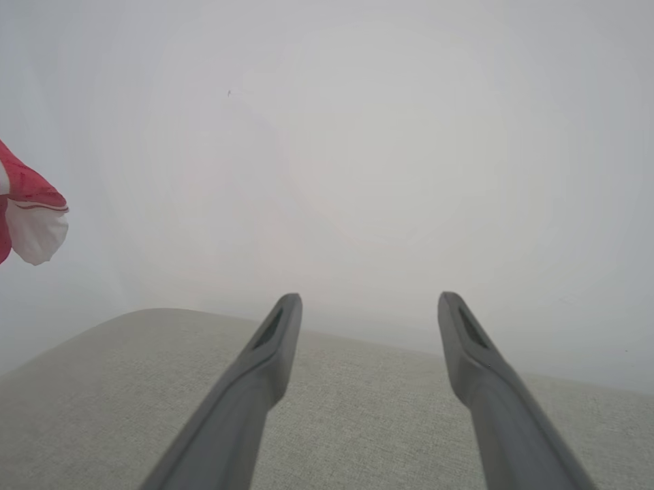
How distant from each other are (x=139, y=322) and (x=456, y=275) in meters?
0.509

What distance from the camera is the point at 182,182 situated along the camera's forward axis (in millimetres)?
651

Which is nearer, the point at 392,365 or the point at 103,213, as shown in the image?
the point at 392,365

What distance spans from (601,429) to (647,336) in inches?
8.35

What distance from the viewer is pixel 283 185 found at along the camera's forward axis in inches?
21.97

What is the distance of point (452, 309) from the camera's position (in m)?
0.093

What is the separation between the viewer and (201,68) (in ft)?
1.820

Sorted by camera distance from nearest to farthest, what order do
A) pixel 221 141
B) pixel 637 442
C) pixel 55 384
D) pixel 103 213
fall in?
pixel 637 442
pixel 55 384
pixel 221 141
pixel 103 213

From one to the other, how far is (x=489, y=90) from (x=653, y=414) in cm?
38.0

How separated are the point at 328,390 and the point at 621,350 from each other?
39.2 cm

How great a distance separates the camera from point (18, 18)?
0.668 m

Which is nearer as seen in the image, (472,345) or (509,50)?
(472,345)

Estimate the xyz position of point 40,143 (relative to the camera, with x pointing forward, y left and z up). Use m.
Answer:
(0.768, 0.614, 0.218)

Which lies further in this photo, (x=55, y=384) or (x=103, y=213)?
(x=103, y=213)

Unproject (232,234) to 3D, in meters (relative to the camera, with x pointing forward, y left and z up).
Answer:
(0.640, 0.171, 0.019)

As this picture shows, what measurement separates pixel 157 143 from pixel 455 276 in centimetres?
57.3

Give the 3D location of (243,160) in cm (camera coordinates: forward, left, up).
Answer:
(57.6, 13.7, 13.9)

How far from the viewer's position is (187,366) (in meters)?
0.438

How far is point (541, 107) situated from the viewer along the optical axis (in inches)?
14.57

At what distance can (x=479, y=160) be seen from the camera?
1.370 feet

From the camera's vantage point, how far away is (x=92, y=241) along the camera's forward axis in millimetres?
809

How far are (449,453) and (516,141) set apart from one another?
1.149 feet

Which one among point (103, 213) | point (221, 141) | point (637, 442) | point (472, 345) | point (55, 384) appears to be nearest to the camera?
point (472, 345)
